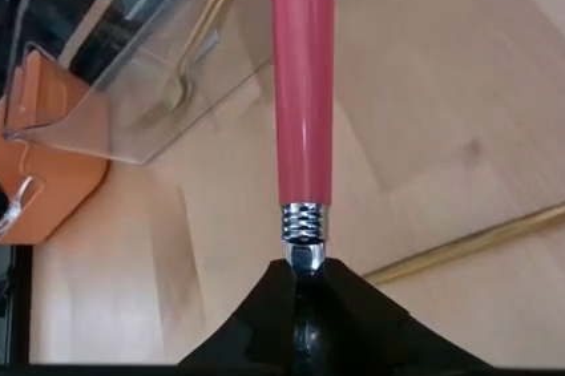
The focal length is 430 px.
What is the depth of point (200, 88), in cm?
33.2
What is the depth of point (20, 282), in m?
0.493
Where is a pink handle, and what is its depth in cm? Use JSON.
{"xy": [293, 69], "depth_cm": 10.5}
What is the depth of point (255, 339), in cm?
6.5
